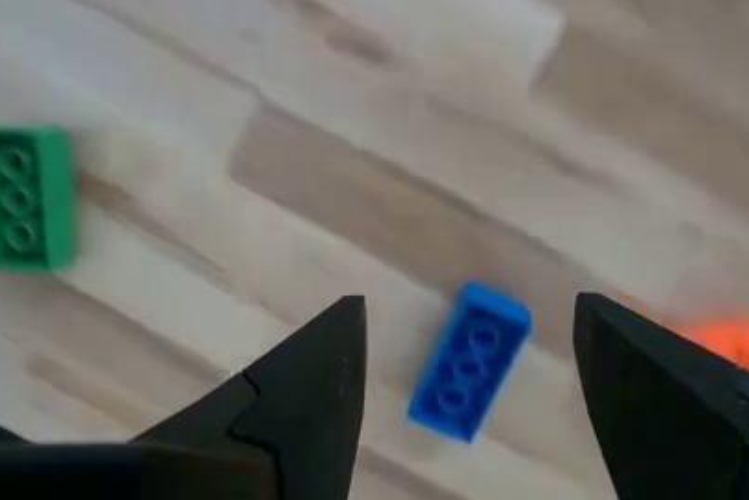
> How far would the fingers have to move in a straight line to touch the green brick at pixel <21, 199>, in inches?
9.7 in.
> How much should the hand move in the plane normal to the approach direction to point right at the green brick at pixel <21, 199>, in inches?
7.5 in left, 1.2 in down.
